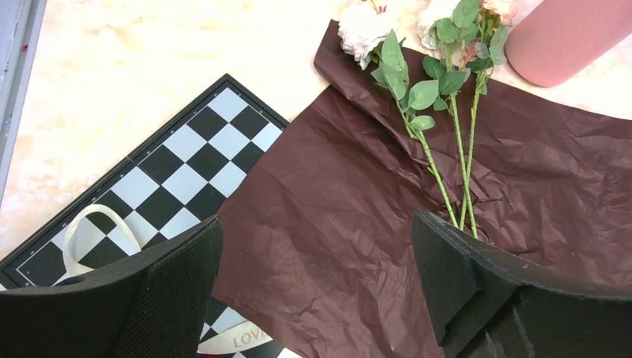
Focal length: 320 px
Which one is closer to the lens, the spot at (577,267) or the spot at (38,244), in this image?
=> Closer: the spot at (38,244)
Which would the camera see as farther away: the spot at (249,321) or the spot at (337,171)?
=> The spot at (337,171), it's more distant.
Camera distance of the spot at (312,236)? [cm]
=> It's 36.2 cm away.
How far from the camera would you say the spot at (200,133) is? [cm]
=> Approximately 38.4 cm.
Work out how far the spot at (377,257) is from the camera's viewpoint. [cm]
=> 36.7 cm.
